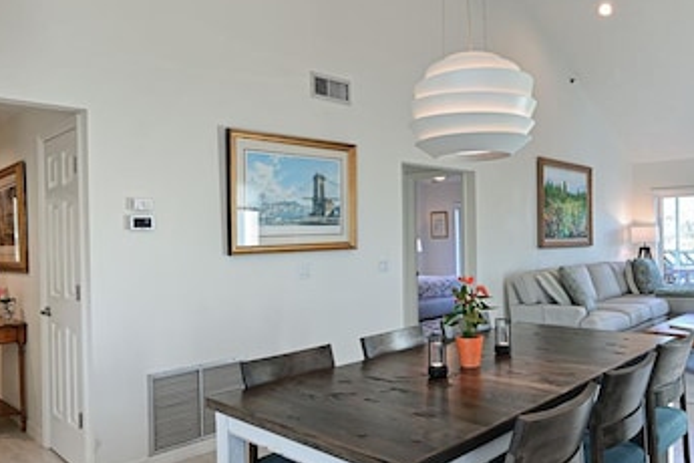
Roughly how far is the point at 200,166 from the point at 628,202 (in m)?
6.94

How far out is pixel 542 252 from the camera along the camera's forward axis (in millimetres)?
6556

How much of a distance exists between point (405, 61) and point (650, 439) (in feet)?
12.2

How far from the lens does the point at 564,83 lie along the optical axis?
694 centimetres

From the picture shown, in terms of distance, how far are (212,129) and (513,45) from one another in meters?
3.76

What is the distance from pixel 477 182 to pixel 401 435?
4.43 metres

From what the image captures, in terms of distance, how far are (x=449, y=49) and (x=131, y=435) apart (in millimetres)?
4092

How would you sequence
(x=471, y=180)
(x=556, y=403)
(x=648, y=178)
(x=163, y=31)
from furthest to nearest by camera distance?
(x=648, y=178) > (x=471, y=180) > (x=163, y=31) > (x=556, y=403)

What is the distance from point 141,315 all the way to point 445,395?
2.25 metres

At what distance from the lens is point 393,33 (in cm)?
498

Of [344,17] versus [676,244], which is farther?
[676,244]

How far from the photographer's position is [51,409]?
414 centimetres

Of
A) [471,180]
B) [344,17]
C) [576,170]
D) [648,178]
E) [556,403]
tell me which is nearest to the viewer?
[556,403]

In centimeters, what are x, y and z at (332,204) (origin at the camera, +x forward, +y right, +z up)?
(457, -8, 21)

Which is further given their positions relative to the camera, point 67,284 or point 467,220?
point 467,220

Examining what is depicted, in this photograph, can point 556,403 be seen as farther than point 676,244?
No

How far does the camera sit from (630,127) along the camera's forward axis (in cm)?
779

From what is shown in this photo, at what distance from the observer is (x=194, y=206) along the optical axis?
12.8 ft

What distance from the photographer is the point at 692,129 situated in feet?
24.0

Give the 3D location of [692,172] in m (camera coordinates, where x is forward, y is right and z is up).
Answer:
(7.92, 5.15, 0.90)

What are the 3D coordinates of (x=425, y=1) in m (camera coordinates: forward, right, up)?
(5.25, 0.74, 2.07)

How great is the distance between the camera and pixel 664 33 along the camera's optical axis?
604 centimetres

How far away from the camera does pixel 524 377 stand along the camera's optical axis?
2.28m
